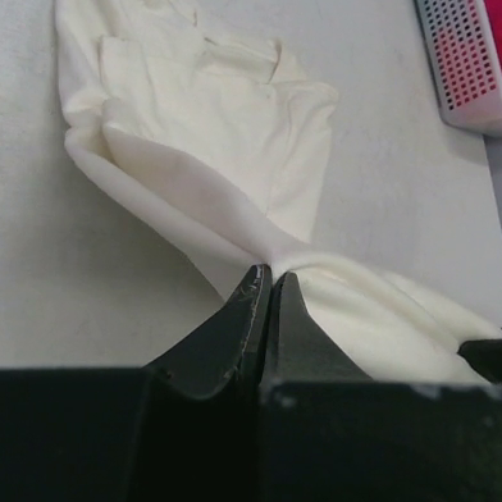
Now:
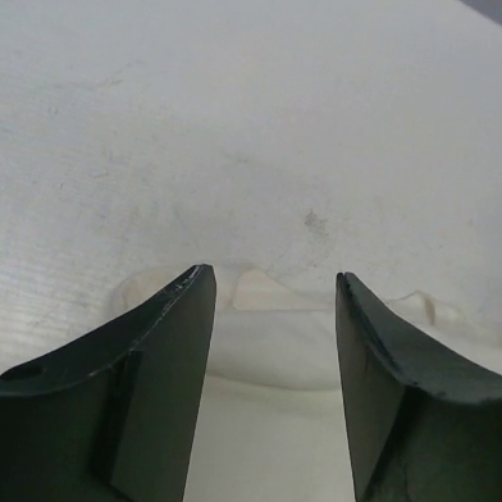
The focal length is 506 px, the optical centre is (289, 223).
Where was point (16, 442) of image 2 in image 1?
on the gripper
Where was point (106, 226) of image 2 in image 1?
out of view
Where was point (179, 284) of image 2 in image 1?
on the gripper
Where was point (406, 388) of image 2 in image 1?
on the gripper
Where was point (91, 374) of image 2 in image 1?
on the gripper
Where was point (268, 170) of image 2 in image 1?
out of view
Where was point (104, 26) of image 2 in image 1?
out of view
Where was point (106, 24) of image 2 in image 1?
out of view
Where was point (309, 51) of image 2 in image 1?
out of view
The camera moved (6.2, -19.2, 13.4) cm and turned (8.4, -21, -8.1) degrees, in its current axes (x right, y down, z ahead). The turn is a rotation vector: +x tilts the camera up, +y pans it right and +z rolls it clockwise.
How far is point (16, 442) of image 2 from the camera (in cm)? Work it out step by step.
Same point in image 1: it moves with the camera, so can't triangulate
Depth ~ 5.0 cm
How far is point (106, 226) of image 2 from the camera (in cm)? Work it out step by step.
Same point in image 1: out of view, so can't triangulate
Depth ~ 26.9 cm
